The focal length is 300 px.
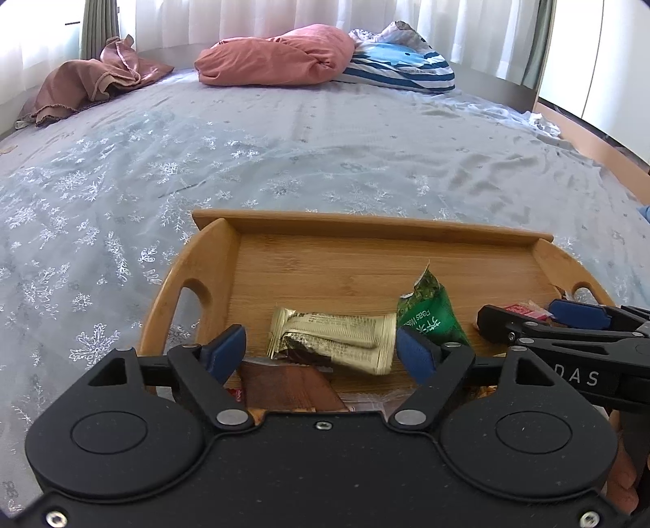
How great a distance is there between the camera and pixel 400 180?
35.7 centimetres

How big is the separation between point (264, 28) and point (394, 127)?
1041 millimetres

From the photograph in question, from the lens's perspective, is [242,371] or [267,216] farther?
[267,216]

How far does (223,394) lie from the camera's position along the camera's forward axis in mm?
68

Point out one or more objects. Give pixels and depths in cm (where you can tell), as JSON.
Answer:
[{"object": "bed", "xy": [284, 154], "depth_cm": 36.8}, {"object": "green pea packet", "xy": [430, 312], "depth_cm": 16.0}, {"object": "pink pillow", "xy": [280, 56], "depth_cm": 73.6}, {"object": "brown packet", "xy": [284, 385], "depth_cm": 13.2}, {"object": "wooden tray", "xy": [357, 228], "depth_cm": 24.8}, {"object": "brown cloth", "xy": [89, 84]}]

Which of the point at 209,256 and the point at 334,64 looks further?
the point at 334,64

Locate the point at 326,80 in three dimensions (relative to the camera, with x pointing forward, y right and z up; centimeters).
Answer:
(78.9, 0.7, 51.9)

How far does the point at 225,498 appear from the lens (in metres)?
0.04

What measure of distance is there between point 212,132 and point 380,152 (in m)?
0.27

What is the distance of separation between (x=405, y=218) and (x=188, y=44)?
1473 millimetres

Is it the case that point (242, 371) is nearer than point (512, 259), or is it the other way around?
point (242, 371)

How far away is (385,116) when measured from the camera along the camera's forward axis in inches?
24.32

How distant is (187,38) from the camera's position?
1.06m

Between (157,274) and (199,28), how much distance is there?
1.46 m

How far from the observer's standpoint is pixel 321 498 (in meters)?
0.04

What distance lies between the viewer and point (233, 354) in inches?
4.74

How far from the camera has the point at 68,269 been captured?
0.617 ft

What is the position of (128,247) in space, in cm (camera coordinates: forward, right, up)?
(21.2, -16.0, 0.7)
